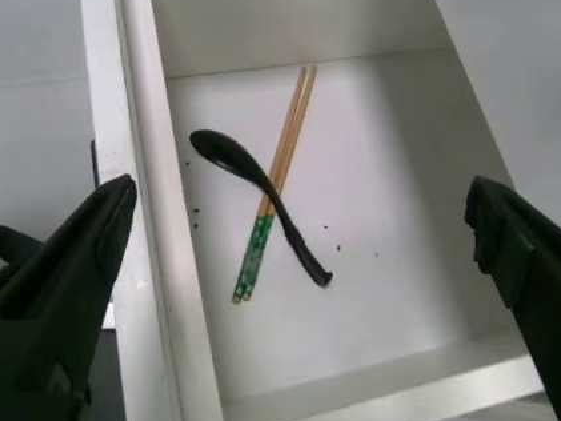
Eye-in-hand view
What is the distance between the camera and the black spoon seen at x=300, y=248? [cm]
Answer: approximately 36.0 centimeters
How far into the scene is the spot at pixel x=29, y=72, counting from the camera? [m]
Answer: approximately 0.786 meters
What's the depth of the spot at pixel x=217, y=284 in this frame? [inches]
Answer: approximately 13.9 inches
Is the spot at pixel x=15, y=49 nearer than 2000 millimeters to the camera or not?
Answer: yep
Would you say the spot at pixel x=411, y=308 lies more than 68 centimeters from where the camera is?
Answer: nope
